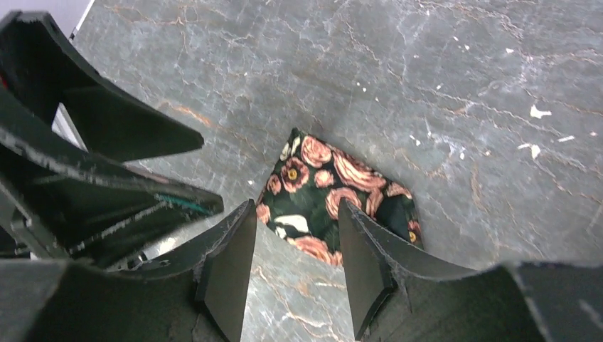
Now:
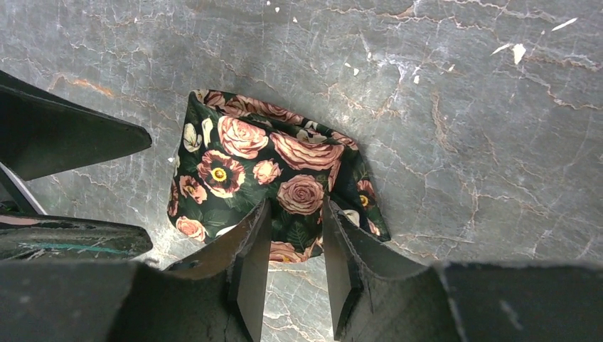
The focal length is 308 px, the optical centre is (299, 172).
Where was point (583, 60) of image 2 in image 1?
[577, 164]
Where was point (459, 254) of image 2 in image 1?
hidden
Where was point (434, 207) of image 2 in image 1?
[465, 249]
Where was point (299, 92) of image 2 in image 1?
[372, 149]
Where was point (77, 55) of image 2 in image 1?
[186, 89]
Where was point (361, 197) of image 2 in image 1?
[410, 233]
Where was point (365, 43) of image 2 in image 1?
[428, 125]
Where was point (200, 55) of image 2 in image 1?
[295, 108]
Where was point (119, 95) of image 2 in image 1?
[216, 125]
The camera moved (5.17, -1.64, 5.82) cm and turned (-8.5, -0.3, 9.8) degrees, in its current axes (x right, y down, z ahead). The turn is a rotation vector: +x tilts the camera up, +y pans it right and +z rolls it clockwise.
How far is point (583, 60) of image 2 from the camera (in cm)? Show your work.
Match in image 1: (577, 164)
Lens distortion: small
Corrected for the turn = (577, 164) rotated by (8.5, 0.3, -9.8) degrees = (578, 69)
Disparity in y = 69 - 60 = 9 px, too small to triangulate
Depth by eye: about 12.4 cm
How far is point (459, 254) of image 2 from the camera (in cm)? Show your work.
Match in image 1: hidden, so can't triangulate
Depth by eye: about 15.5 cm
